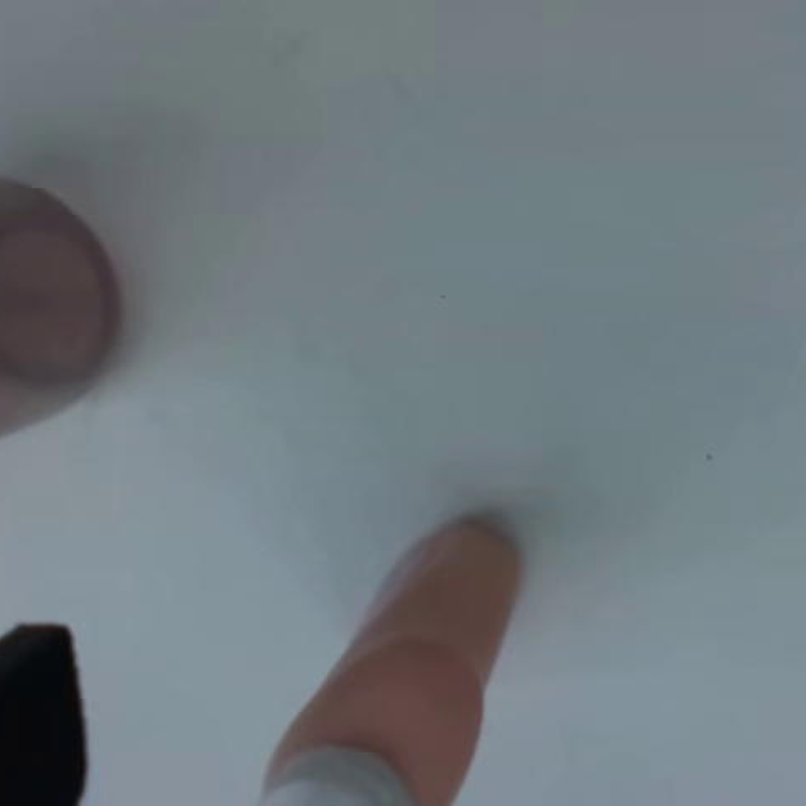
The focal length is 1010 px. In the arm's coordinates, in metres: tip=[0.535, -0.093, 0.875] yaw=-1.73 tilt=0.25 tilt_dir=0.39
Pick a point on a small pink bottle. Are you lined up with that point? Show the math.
Small pink bottle: pixel (19, 361)
Going straight down, the gripper lands at: (523, 424)
Offset right in the picture ≈ -0.115 m
Offset up in the picture ≈ 0.022 m
Picture right, in the arm's axes = (cos(yaw), sin(yaw)) = (cos(-1.73), sin(-1.73)) = (-0.159, -0.987)
Picture up, in the arm's axes = (-sin(yaw), cos(yaw)) = (0.987, -0.159)
Move = offset right × picture right + offset up × picture up = -0.115 × (-0.159, -0.987) + 0.022 × (0.987, -0.159) = (0.040, 0.110) m
Target = tip + move = (0.535, -0.093) + (0.040, 0.110) = (0.575, 0.017) m
Length of the move = √(0.040² + 0.110²) = 0.117 m
Lined up (within 0.02 m)? 0.117 ≥ 0.02, so no
